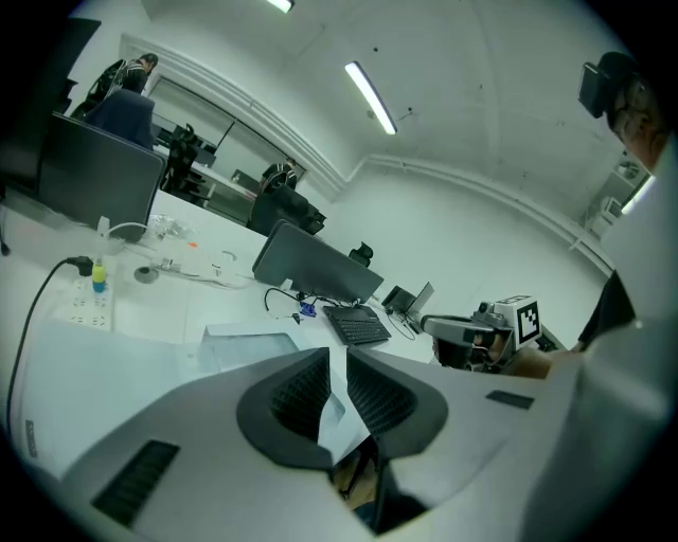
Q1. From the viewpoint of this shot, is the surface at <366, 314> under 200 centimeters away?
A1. Yes

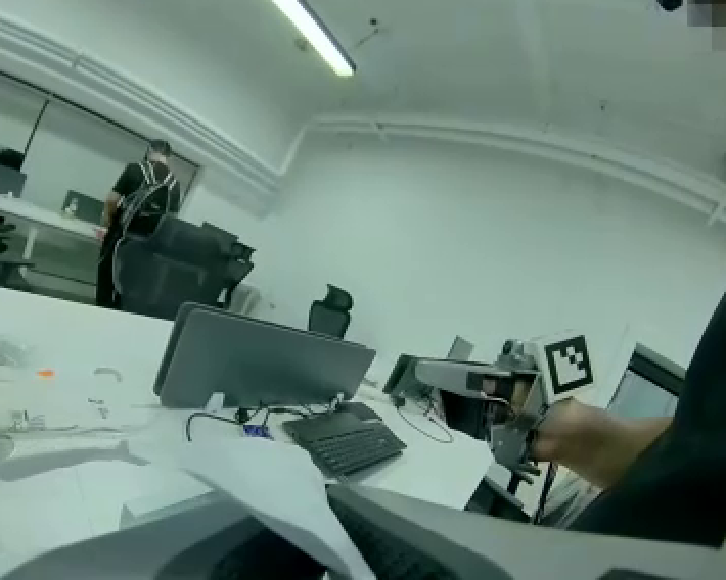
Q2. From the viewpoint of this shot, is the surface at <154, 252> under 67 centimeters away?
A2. No

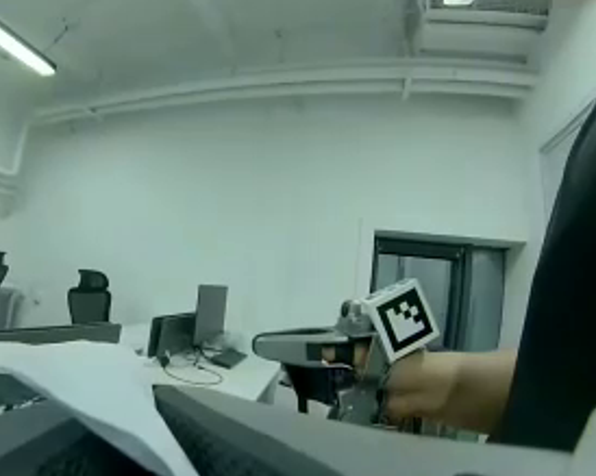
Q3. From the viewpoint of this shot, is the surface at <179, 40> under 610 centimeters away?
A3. Yes

